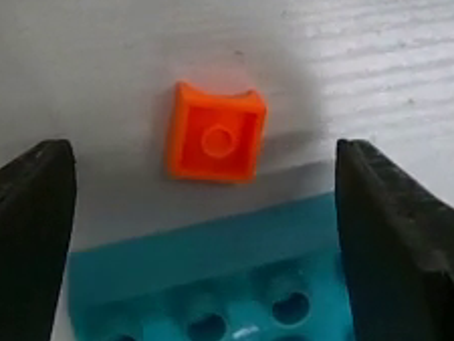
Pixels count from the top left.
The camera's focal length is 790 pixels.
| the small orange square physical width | 0.7 in |
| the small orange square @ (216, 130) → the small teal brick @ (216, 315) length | 1.3 in |
